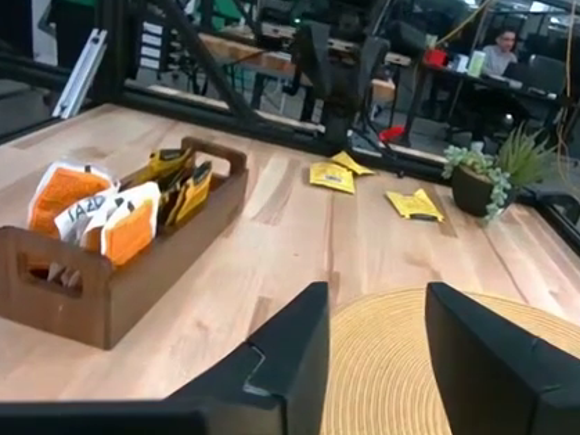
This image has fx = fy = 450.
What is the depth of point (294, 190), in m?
0.58
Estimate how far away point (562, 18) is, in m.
3.82
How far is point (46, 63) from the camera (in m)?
0.73
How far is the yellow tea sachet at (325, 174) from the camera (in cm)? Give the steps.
Actual span ≈ 6.3 cm
Opposite edges: (310, 170), (353, 181)
Span in pixels = √((353 − 310)² + (181 − 170)²) = 44 px
Distance from the camera = focal length × actual span / span in pixels = 450 × 6.3 / 44 = 64.4 cm
